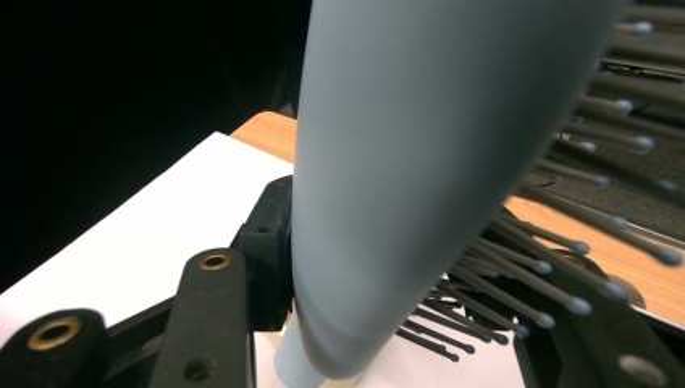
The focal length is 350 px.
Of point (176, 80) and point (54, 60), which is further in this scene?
point (176, 80)

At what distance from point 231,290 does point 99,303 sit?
15.96 inches

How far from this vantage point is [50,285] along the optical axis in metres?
0.400

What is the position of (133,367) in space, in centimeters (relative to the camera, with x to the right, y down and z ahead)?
(-3.6, 3.0, 6.0)

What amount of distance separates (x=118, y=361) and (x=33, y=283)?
0.478 m

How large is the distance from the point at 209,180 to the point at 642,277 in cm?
50.1

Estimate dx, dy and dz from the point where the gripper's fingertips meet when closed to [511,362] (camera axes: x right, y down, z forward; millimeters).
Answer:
(126, 129, 166)

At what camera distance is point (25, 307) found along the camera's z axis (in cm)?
38.4

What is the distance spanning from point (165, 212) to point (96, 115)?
63.8cm

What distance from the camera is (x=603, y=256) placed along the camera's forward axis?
0.347m

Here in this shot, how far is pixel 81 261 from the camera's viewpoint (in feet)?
1.373

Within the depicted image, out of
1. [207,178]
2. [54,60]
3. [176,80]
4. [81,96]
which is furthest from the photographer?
[176,80]

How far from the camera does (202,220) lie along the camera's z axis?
17.17 inches

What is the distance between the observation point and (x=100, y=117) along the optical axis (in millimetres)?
906

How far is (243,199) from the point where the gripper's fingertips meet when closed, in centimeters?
36.4

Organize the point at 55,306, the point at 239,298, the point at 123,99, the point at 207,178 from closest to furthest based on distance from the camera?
the point at 239,298 < the point at 55,306 < the point at 207,178 < the point at 123,99

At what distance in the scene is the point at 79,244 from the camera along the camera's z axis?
0.438 m

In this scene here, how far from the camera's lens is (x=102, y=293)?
1.256 feet

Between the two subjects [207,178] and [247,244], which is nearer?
[247,244]

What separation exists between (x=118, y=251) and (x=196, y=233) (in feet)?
0.315

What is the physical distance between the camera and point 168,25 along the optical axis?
98.2 centimetres

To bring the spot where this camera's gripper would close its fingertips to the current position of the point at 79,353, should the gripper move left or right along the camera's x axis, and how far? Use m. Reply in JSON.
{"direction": "left", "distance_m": 0.048}

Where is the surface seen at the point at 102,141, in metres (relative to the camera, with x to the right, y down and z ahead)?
(-0.637, -0.139, 0.928)

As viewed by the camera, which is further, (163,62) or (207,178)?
(163,62)

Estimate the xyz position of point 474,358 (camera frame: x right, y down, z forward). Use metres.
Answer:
(0.108, 0.134, 0.285)

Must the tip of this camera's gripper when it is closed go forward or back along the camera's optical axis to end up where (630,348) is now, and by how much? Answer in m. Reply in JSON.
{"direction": "back", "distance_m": 0.060}

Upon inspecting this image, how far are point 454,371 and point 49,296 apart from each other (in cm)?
43.3
